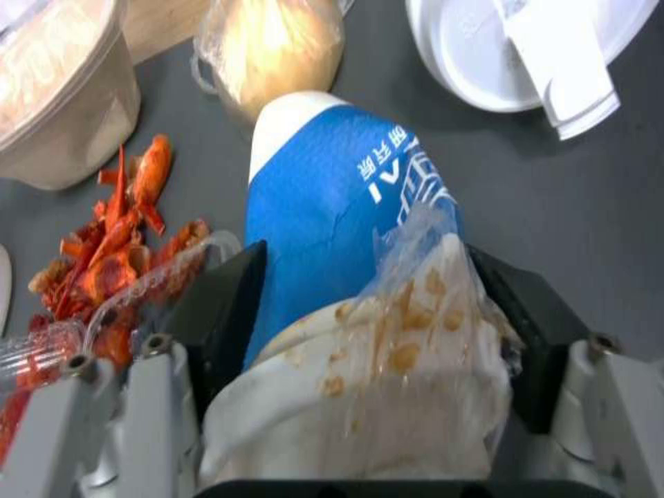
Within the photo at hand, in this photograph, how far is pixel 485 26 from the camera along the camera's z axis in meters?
0.125

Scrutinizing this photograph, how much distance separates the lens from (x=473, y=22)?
0.124 m

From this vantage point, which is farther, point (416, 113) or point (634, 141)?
point (416, 113)

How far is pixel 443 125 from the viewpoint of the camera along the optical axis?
0.171 m

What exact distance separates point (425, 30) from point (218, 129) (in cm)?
17.3

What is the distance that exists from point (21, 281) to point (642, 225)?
0.428 metres

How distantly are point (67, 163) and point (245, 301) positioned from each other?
0.265 m

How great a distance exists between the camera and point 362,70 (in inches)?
8.22

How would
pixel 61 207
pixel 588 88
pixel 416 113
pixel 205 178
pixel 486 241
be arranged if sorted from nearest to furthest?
pixel 588 88 < pixel 486 241 < pixel 416 113 < pixel 205 178 < pixel 61 207

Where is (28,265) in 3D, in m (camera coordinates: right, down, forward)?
(-0.274, 0.010, 0.300)

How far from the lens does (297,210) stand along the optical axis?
120mm

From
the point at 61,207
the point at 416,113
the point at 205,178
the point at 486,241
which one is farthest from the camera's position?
the point at 61,207

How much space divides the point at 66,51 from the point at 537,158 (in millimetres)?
389

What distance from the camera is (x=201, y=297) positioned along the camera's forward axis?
0.325ft

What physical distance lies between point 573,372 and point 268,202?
3.97 inches

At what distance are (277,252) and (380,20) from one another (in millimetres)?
155

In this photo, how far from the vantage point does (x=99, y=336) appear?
0.621 feet

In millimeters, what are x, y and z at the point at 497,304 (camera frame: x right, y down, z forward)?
(50, 12, 102)

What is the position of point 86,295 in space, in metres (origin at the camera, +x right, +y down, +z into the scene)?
(-0.153, 0.021, 0.207)

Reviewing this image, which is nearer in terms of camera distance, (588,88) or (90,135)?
(588,88)

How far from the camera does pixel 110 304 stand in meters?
0.189

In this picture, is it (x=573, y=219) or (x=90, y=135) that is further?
(x=90, y=135)

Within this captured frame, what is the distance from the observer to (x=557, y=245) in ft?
0.430
